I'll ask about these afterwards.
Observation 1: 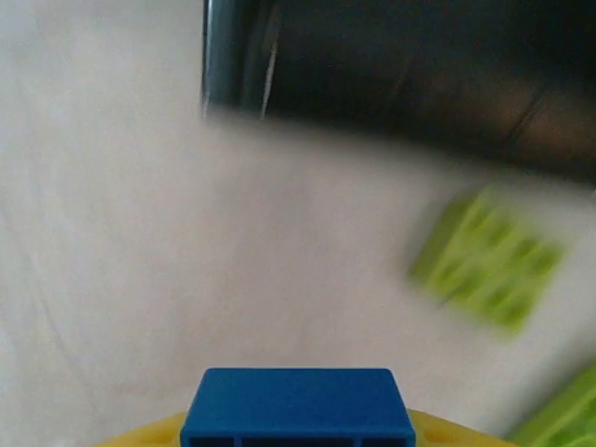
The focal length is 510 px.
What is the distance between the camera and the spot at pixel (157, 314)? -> 15.5 cm.
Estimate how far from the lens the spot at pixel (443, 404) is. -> 16.3 cm.
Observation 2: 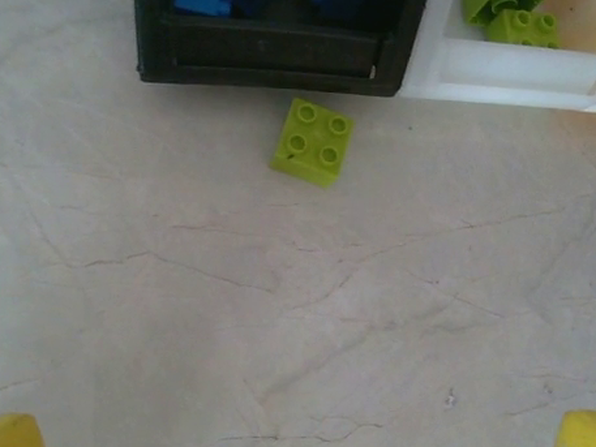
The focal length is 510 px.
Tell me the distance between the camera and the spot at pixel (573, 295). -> 28.0 cm.
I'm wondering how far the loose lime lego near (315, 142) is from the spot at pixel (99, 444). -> 16.5 cm.
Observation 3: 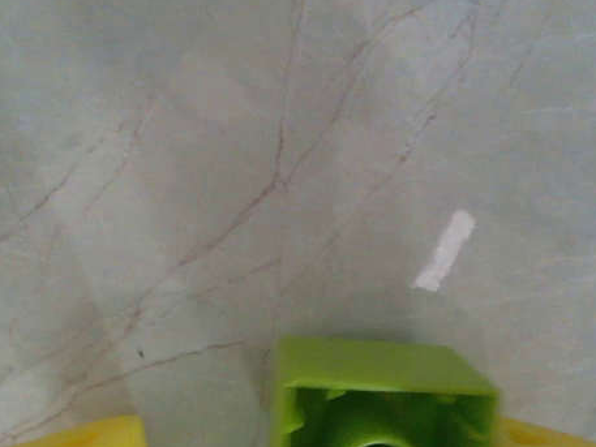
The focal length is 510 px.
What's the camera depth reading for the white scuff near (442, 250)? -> 9.3 cm.
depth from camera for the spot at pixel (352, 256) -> 9.2 cm.
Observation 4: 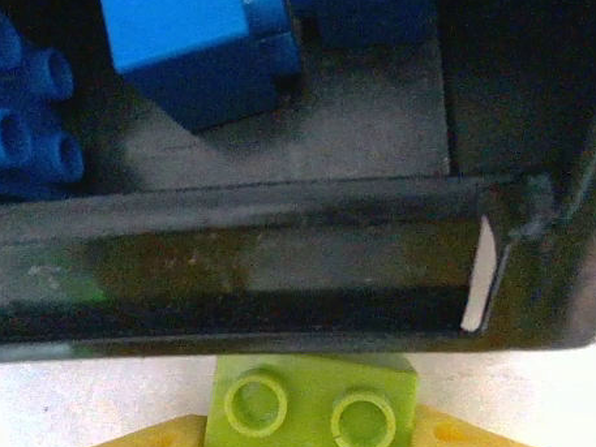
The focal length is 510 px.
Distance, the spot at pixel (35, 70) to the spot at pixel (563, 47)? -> 8.2 cm.
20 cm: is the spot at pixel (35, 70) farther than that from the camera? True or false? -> False.
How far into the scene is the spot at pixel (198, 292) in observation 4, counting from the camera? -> 6.4 cm.
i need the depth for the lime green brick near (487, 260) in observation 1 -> 14.2 cm.
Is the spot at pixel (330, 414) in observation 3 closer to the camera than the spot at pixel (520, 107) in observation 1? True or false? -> True.
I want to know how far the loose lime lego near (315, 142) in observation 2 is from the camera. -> 24.3 cm.
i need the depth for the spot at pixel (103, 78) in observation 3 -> 8.5 cm.
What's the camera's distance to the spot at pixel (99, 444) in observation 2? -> 21.3 cm.
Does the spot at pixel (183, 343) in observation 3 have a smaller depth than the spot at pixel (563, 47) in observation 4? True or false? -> False.
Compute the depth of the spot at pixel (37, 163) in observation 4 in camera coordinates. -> 8.7 cm.
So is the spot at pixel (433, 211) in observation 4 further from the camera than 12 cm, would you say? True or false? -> False.
